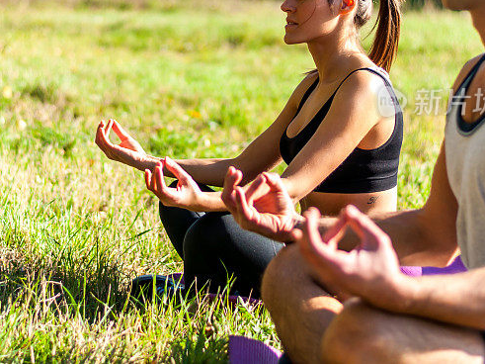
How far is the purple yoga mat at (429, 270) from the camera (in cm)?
277.7
